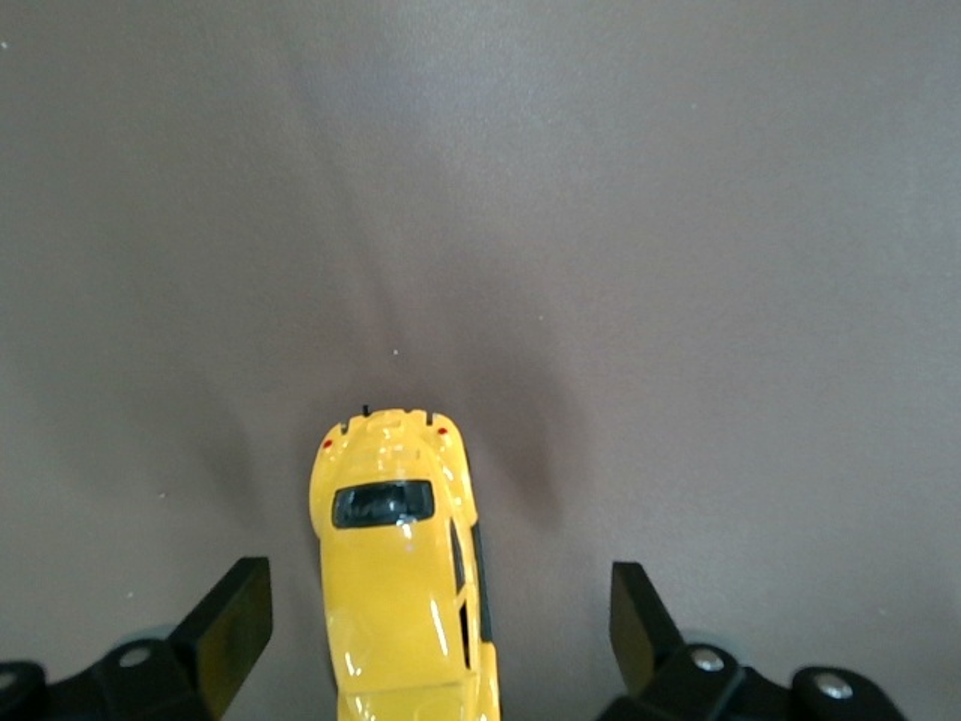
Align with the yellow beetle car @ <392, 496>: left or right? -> Left!
